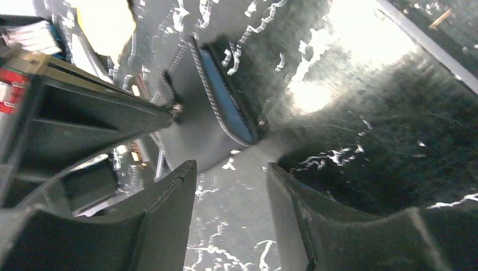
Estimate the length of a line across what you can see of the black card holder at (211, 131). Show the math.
Actual size: about 7.8 cm
Edges: (170, 67), (221, 160)
Size in the image = sqrt((221 - 170)^2 + (160 - 67)^2) = 106 px
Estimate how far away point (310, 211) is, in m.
0.074
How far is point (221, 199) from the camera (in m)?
0.206
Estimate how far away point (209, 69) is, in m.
0.153
